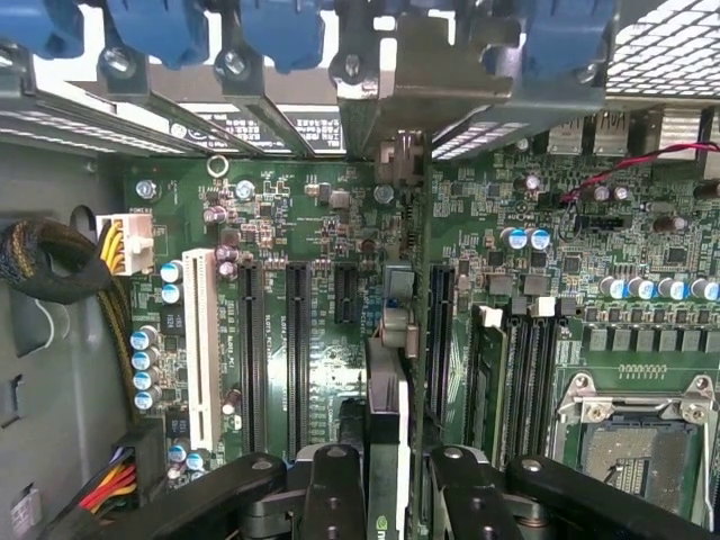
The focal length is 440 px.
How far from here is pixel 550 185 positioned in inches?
7.34

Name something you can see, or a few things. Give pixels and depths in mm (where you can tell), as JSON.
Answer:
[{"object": "CPU socket", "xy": [636, 444], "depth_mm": 203}, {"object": "green motherboard", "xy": [327, 225], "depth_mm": 189}, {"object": "gpu", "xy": [388, 406]}]

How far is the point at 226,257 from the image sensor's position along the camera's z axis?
184 millimetres

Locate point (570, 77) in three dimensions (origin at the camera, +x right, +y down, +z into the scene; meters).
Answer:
(0.037, -0.034, 0.076)

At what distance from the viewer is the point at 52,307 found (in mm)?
149

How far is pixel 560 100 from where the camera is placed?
0.255 feet

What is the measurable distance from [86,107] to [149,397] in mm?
138

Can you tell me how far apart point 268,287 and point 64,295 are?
0.077 metres

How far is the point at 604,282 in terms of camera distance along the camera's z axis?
19.3 centimetres

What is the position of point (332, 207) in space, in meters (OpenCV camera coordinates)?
(-0.011, -0.029, 0.188)

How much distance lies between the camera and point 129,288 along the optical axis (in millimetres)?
192

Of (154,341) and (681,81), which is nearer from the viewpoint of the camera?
(681,81)

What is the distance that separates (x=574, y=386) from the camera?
0.656 ft

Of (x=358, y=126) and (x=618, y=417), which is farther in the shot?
(x=618, y=417)

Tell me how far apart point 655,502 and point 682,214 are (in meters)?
0.136

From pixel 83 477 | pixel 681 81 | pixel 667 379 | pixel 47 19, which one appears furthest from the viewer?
pixel 667 379

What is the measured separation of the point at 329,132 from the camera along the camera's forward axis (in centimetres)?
18.6

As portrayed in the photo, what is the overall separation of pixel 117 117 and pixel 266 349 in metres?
0.117
